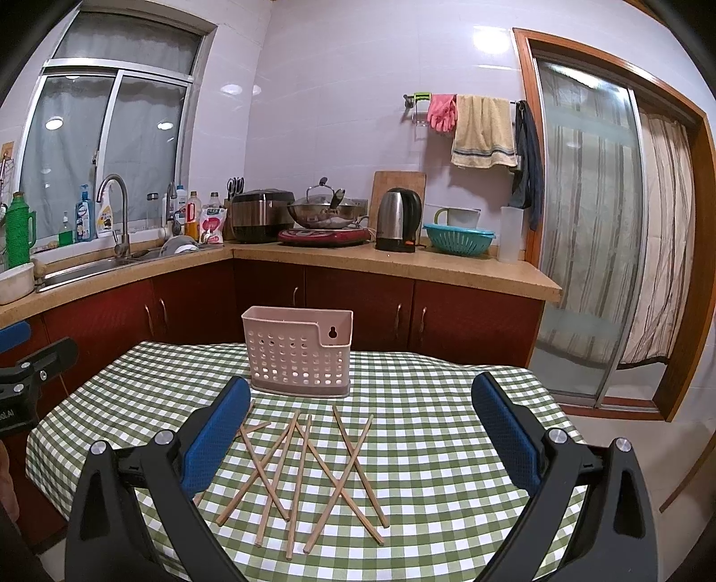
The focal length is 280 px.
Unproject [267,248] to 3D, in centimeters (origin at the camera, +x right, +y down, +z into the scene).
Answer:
(-34.5, -20.1, 97.4)

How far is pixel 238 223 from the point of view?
1.08m

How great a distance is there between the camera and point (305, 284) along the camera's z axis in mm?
894

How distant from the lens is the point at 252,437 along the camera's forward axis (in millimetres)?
352

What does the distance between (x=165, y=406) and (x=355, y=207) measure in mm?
933

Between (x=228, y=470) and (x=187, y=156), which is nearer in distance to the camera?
(x=228, y=470)

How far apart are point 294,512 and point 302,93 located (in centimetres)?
183.5

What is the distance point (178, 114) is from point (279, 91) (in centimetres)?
68.2

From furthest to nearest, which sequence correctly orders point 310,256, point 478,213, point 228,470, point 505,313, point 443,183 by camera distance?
1. point 443,183
2. point 478,213
3. point 310,256
4. point 505,313
5. point 228,470

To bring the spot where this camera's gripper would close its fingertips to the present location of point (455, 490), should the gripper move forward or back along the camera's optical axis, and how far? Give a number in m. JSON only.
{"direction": "forward", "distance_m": 0.143}

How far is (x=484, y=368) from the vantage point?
578 millimetres

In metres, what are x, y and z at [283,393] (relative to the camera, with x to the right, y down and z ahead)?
(-0.137, 0.165, 0.462)

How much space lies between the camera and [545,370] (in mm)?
1347

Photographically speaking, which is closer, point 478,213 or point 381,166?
point 478,213

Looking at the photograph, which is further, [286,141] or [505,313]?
[286,141]

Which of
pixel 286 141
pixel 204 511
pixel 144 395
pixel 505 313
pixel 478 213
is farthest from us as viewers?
pixel 286 141

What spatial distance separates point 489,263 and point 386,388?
1.942 feet

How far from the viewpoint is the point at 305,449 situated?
0.34 m

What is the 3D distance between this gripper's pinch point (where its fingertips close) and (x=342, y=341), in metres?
0.36

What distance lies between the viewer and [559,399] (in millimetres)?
1298

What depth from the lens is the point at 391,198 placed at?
0.93 metres

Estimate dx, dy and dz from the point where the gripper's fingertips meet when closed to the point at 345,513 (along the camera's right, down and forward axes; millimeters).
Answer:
(-18, 205, 116)

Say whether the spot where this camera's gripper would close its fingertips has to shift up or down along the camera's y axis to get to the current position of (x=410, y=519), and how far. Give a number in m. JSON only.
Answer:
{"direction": "down", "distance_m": 0.210}

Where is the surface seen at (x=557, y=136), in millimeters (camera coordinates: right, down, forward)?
(1087, -913, 1005)

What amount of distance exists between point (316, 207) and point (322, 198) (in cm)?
4.2

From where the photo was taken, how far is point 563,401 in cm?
128.6

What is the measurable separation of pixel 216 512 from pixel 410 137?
4.740 feet
